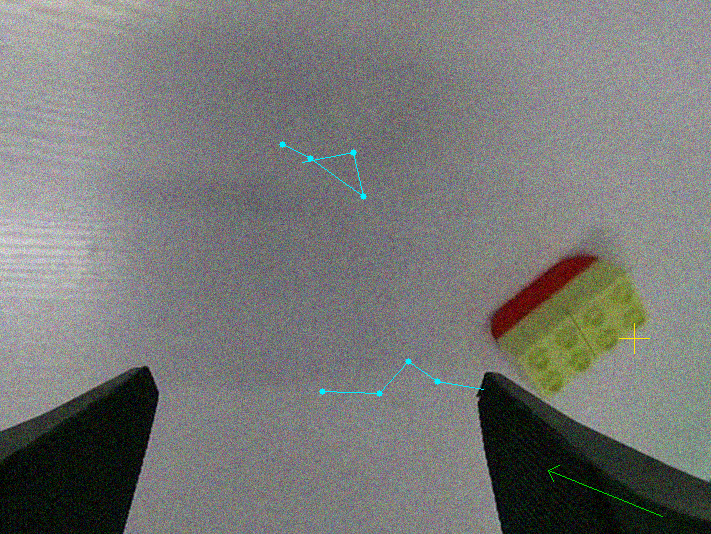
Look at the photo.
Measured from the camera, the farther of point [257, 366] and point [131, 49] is point [257, 366].
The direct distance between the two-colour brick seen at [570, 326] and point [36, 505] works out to 236 mm.
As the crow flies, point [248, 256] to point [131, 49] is 91 mm.
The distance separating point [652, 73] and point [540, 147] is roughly 62 mm.
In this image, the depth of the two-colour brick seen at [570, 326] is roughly 276 mm.
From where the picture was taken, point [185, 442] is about 283 mm away.
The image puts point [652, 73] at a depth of 287 mm.
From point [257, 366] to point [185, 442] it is 52 mm.
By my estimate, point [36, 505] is 90 mm from the camera.
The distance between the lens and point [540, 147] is 283 mm.
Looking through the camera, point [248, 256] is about 261 mm away.
